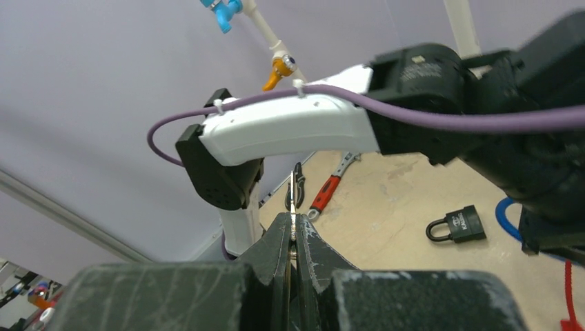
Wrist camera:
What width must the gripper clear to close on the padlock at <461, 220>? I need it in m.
0.051 meters

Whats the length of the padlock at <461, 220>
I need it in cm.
8.6 centimeters

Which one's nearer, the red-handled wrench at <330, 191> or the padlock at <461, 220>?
The padlock

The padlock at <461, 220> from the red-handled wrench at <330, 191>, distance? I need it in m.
0.312 meters

